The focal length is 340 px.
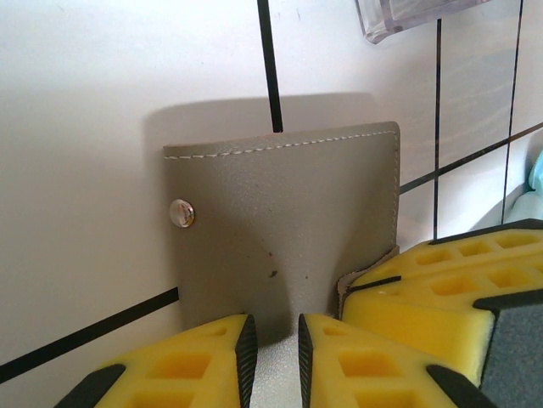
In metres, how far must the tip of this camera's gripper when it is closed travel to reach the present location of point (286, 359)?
0.016

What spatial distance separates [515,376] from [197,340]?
0.231 feet

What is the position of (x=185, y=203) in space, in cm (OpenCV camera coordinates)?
(-2.0, -0.1, 7.9)

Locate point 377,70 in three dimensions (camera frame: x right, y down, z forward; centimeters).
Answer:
(4.2, -5.2, 12.9)

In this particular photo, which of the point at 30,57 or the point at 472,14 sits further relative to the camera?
the point at 472,14

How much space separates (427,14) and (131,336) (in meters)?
0.144

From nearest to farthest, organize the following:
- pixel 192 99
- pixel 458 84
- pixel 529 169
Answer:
pixel 192 99 < pixel 458 84 < pixel 529 169

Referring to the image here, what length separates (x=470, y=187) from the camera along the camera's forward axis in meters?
0.200

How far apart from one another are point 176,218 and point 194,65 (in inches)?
1.51

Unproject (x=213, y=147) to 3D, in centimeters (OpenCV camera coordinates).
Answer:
(-1.3, -1.4, 7.8)

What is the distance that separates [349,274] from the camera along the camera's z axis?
0.111m

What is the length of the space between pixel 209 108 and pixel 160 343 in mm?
58

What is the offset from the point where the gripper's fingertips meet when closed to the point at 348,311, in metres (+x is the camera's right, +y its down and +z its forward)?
(0.023, -0.002, 0.009)

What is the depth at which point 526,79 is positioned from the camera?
22.8cm

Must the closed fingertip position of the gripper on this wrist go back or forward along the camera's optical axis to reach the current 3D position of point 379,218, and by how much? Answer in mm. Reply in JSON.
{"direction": "forward", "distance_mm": 21}

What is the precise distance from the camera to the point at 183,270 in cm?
8.5

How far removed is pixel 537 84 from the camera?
24.4 centimetres

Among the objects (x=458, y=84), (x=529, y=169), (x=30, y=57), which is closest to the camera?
(x=30, y=57)

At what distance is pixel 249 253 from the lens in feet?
0.287

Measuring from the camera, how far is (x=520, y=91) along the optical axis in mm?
225

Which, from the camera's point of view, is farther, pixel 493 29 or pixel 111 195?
pixel 493 29

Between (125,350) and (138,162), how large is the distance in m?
0.048

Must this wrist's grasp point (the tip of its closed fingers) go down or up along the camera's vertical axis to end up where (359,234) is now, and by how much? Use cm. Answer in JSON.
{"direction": "up", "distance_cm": 2.5}

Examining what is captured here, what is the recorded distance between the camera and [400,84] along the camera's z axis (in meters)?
0.139

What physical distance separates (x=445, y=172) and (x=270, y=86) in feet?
0.402

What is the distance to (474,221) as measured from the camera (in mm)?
212

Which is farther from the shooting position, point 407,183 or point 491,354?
point 407,183
